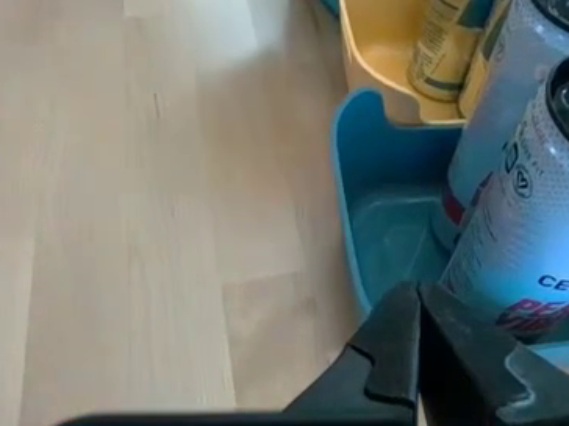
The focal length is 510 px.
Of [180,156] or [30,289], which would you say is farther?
[180,156]

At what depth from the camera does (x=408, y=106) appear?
25.4 cm

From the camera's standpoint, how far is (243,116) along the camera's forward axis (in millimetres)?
351

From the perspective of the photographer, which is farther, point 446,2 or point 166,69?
point 166,69

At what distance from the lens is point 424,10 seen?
12.96 inches

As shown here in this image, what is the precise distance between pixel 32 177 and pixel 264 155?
135mm

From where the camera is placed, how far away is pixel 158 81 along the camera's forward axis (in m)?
0.370

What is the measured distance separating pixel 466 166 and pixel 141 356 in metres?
0.181

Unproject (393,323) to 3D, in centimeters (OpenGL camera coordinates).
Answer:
(1.8, -1.8, -8.1)

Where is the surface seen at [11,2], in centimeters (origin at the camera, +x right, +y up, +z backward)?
(-20.0, 15.8, -42.0)

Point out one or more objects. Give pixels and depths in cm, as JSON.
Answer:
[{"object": "grey-blue tray", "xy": [386, 241], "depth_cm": 28.8}]

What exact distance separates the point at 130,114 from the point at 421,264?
0.694 feet

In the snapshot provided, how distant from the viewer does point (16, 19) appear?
1.337 feet

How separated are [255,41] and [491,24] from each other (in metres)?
0.184

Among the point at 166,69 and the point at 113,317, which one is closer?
the point at 113,317

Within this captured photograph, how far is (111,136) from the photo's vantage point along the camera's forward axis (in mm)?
341

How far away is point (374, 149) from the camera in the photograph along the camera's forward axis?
0.910ft

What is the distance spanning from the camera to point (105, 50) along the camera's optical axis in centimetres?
38.8
